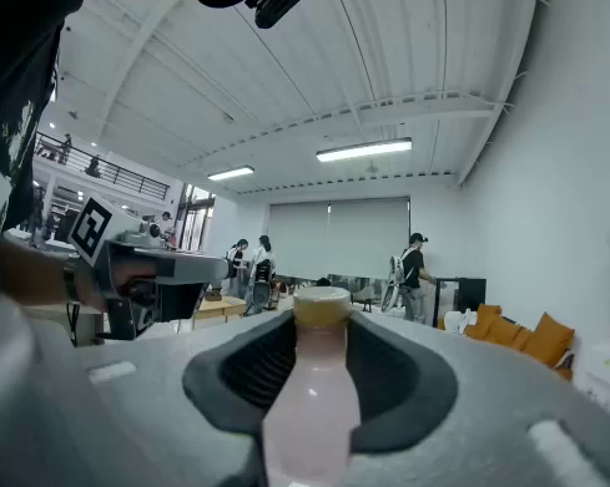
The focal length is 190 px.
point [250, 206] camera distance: 5.51 m
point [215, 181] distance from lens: 4.87 m
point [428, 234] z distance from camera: 3.33 m
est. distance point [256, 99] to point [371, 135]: 1.67 m
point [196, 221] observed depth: 5.72 m
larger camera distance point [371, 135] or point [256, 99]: point [371, 135]
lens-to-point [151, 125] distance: 2.34 m
